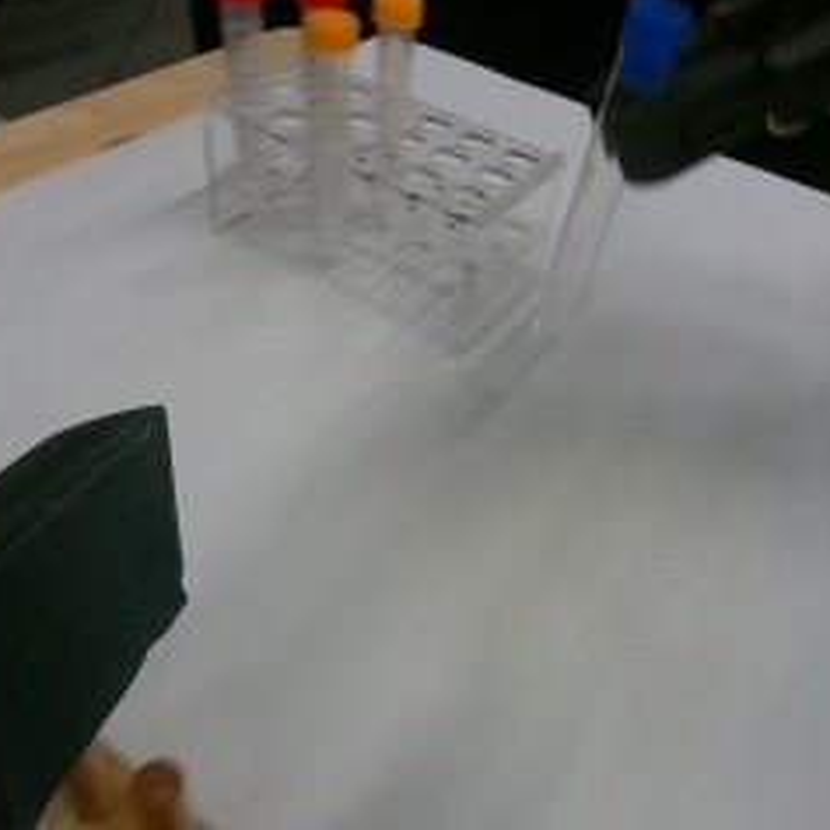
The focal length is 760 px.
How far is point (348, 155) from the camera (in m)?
0.336
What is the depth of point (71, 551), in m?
0.069
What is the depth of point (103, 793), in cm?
19.2
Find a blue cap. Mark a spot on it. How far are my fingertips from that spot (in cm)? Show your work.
Where the fingertips would meet: at (534, 461), depth ~ 11.4 cm
Blue cap: at (642, 50), depth ~ 20.0 cm
Ahead = object depth - fingertip depth = 20.0 - 11.4 = 8.6 cm
Right of the fingertips ~ 3.6 cm
Down from the fingertips ~ -10.3 cm
Distance = sqrt(ahead**2 + right**2 + down**2) = sqrt(8.6**2 + 3.6**2 + (-10.3)**2) = 13.9 cm
